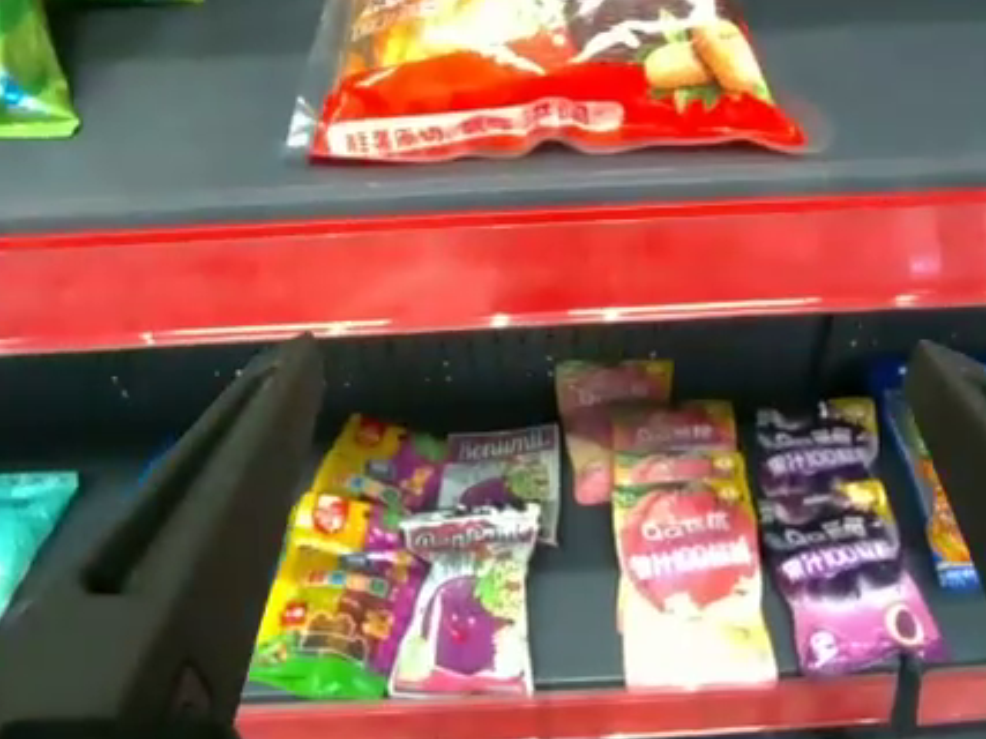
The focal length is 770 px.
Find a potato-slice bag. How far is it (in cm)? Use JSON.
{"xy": [541, 65], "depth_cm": 26.6}
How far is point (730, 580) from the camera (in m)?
0.59
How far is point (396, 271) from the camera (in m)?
0.26
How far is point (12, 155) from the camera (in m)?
0.29
